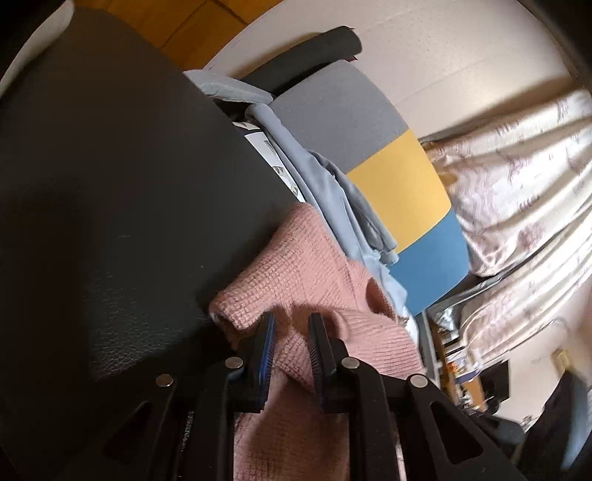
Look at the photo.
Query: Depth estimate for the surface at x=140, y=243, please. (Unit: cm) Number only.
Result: 10.2
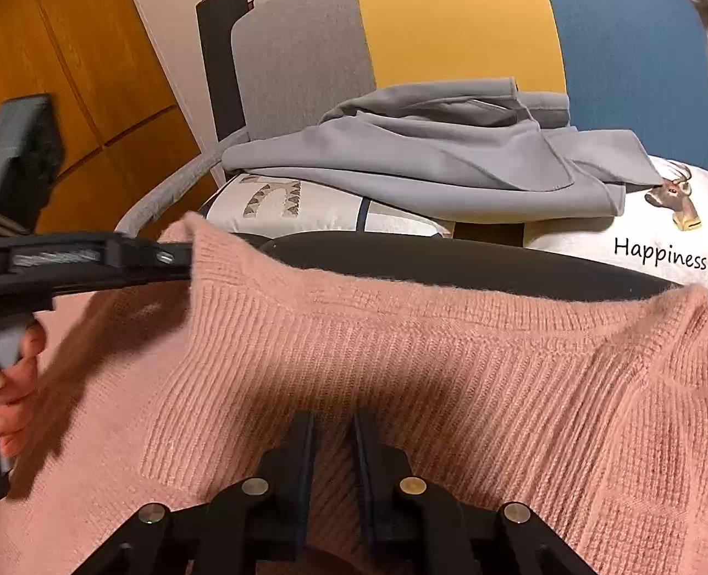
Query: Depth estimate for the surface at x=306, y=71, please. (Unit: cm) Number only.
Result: 66.0
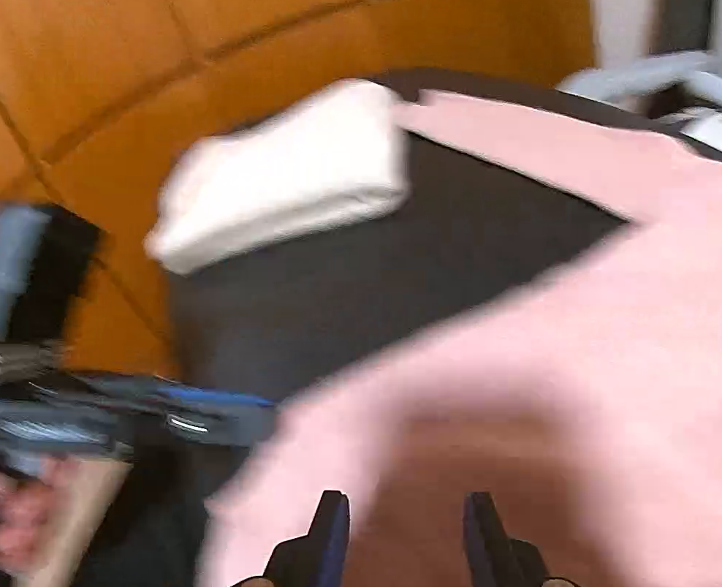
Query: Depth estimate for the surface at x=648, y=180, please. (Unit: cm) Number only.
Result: 28.1
